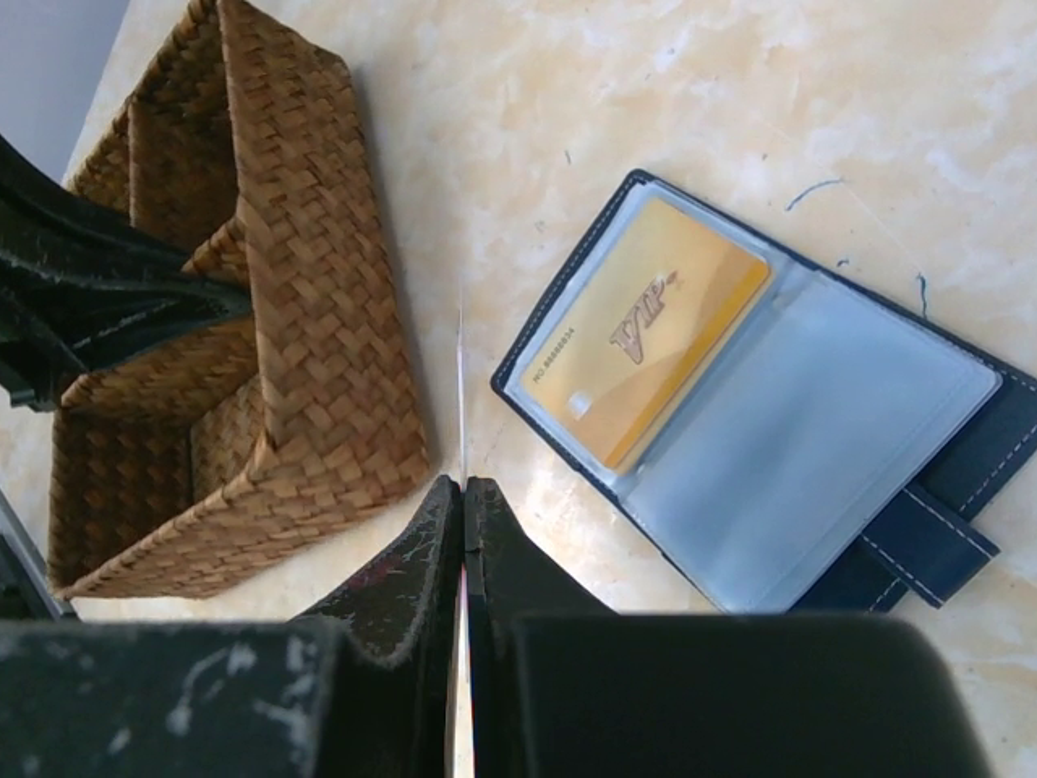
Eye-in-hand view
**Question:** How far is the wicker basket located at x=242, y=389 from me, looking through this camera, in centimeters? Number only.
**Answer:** 39.7

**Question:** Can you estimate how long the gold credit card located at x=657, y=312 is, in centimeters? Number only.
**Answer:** 8.5

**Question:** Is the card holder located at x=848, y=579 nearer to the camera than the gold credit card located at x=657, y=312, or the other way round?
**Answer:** card holder

